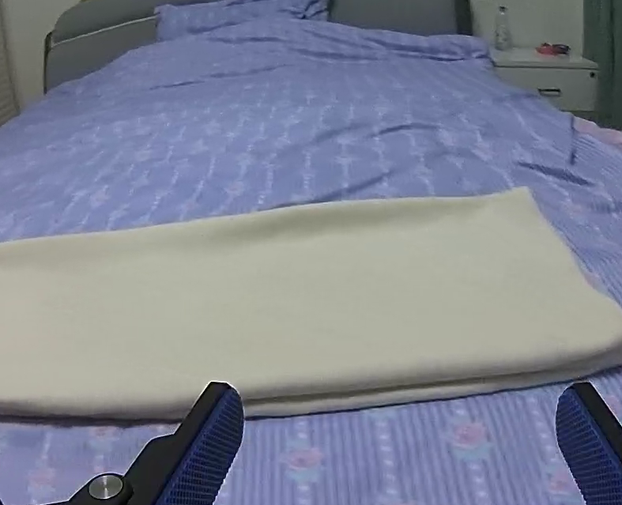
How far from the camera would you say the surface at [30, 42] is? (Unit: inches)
80.8 inches.
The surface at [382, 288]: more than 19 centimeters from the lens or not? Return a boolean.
True
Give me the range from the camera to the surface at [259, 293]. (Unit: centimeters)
41.0 centimeters.
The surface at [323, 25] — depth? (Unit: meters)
1.485 meters.
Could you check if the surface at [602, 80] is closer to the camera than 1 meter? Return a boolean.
False
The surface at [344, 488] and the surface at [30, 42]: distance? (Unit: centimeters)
262.9 centimeters.
